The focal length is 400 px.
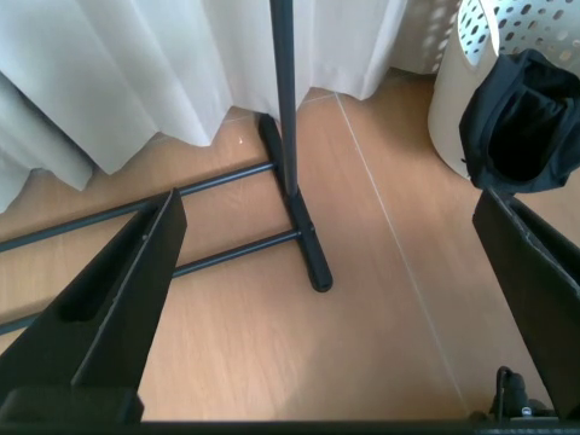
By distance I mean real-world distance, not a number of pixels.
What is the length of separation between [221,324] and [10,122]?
0.472 m

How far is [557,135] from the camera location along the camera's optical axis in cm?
52.0

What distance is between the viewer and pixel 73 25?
562 mm

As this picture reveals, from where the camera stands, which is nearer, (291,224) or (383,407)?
(383,407)

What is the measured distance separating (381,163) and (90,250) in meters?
0.624

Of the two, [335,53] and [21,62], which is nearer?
[21,62]

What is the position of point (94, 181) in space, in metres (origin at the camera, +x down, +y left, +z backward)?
(-0.075, 0.406, -0.843)

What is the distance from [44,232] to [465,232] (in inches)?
33.25

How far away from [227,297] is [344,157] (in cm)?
38.4

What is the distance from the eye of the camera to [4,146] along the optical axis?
731 mm

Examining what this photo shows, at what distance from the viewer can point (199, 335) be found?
2.419 feet

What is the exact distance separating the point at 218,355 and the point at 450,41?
0.680 m

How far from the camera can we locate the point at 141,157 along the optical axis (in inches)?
33.93

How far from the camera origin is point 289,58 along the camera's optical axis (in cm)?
43.9

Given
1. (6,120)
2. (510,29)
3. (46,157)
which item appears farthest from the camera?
(510,29)

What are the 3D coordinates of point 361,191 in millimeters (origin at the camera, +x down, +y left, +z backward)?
(-56, -152, -836)

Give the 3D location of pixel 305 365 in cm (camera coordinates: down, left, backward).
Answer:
(26.5, -2.8, -71.5)

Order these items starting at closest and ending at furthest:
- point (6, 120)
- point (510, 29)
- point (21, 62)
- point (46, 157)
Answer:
point (21, 62) < point (6, 120) < point (46, 157) < point (510, 29)

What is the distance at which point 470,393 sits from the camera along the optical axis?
69.2cm

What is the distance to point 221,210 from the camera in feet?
2.699

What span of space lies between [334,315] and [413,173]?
0.351m

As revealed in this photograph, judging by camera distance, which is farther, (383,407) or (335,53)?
(335,53)

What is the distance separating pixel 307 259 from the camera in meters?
0.761
